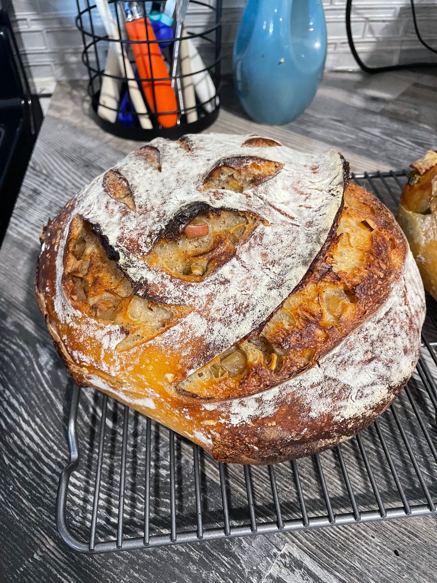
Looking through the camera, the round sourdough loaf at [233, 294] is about 36 centimetres away.
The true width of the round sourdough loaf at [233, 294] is 23 centimetres.
